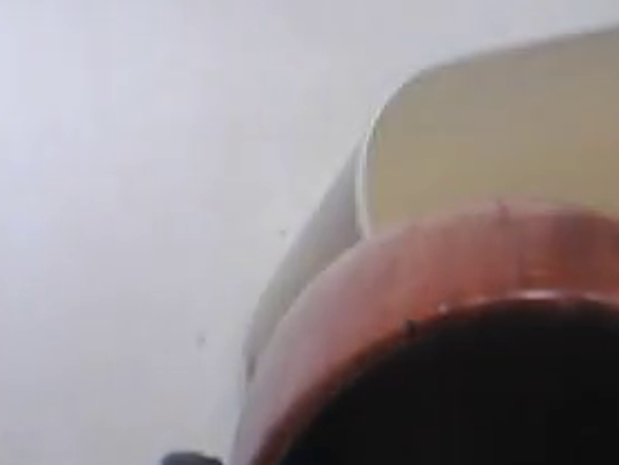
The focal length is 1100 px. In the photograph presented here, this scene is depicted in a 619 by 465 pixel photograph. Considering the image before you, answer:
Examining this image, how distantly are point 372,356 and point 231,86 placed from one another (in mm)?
388

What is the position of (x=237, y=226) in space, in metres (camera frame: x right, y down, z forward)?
(-0.030, -0.002, 0.454)

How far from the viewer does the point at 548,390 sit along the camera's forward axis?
137mm

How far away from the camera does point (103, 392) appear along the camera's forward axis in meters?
0.41

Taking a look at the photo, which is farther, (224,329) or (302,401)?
(224,329)

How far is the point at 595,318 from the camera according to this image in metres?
0.10

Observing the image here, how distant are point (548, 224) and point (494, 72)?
25.1cm

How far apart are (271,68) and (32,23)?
105 millimetres

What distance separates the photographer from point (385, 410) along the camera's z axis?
13.6cm

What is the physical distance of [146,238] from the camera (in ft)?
1.44

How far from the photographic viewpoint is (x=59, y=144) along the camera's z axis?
0.44m

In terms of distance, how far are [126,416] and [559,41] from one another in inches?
8.03

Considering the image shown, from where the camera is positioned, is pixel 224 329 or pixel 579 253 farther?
pixel 224 329

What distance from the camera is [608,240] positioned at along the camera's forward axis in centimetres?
11.5

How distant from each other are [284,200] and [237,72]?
0.06 meters

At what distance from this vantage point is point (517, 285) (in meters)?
0.10

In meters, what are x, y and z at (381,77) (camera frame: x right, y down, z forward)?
(0.033, -0.071, 0.508)

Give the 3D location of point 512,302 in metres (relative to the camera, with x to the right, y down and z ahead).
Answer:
(0.018, 0.006, 0.101)

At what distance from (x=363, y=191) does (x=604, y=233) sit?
0.684 ft

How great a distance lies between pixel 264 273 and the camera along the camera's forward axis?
45.0 cm
